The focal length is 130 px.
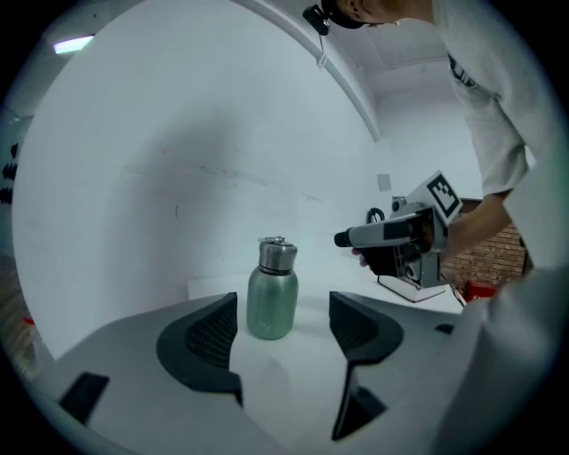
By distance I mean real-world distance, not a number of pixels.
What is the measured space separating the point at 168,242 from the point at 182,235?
0.119 ft

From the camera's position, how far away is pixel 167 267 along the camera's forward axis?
25.0 cm

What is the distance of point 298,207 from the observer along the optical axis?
0.514 m

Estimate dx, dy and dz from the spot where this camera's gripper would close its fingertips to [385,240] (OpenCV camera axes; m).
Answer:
(0.105, -0.039, 0.019)

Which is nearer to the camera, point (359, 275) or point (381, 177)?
point (359, 275)

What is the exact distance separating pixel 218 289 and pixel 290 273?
213 millimetres

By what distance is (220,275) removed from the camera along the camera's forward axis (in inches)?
13.30

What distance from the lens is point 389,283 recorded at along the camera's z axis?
34.2 centimetres

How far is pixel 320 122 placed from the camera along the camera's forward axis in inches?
22.94

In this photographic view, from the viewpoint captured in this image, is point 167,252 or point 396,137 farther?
point 396,137

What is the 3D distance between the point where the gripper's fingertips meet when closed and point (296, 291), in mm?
78

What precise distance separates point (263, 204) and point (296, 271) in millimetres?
264

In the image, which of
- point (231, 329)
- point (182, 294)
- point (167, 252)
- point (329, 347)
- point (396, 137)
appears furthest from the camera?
point (396, 137)

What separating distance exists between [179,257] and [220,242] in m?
0.109

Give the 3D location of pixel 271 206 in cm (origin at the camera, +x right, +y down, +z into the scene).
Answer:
(-4.0, -7.0, 43.3)

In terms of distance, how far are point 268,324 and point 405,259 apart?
0.236 metres

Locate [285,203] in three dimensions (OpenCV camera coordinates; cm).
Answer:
(0.7, -8.9, 47.1)

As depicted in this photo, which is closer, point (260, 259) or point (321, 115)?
point (260, 259)

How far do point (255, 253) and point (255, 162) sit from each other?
282 millimetres

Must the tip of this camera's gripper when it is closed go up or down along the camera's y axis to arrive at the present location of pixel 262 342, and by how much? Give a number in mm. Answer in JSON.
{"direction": "down", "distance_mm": 112}

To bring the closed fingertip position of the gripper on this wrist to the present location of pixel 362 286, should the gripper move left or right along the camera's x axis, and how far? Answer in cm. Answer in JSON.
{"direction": "right", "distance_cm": 24.3}

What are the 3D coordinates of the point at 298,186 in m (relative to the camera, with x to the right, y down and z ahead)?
(0.056, -0.162, 0.505)

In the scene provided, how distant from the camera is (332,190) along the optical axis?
67.9 centimetres

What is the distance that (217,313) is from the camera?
0.063 metres

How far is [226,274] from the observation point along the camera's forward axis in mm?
349

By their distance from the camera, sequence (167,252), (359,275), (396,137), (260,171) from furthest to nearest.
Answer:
(396,137) > (359,275) > (260,171) > (167,252)

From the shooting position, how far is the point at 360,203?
3.213ft
